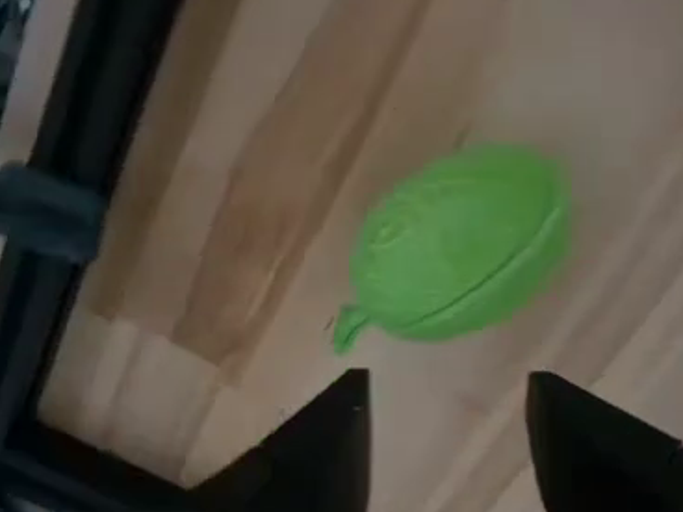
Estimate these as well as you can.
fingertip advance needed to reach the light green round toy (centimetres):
6.1
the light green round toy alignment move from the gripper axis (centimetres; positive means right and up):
[0.8, 1.6]
